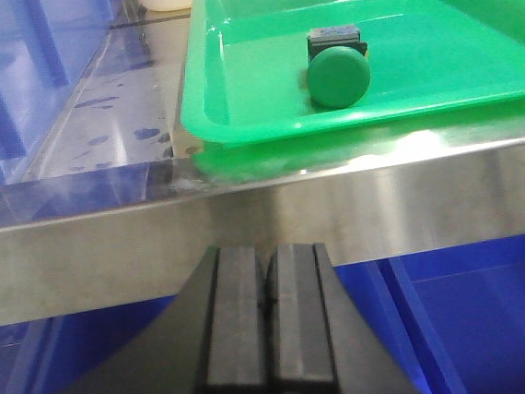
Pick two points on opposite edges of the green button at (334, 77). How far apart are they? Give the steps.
True size: about 3.6 cm
Opposite edges: (308, 77), (369, 77)
Size in pixels = 369 - 308 = 61 px
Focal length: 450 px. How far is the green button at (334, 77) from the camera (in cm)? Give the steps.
Distance from the camera = focal length * true size / size in pixels = 450 * 3.6 / 61 = 26.6 cm
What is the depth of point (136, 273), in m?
0.199
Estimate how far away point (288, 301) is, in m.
0.089
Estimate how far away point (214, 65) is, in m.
0.344
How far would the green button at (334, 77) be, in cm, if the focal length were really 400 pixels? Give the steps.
Distance from the camera = focal length * true size / size in pixels = 400 * 3.6 / 61 = 23.6 cm
